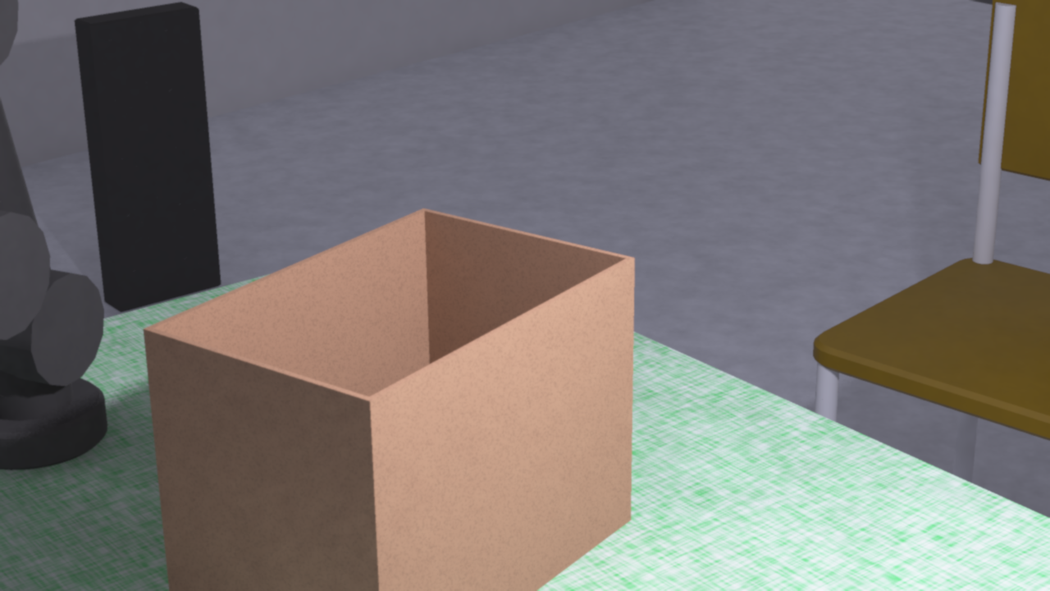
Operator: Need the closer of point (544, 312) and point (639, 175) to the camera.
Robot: Point (544, 312)
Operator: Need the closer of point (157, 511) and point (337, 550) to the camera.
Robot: Point (337, 550)
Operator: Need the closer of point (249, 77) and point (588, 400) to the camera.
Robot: Point (588, 400)
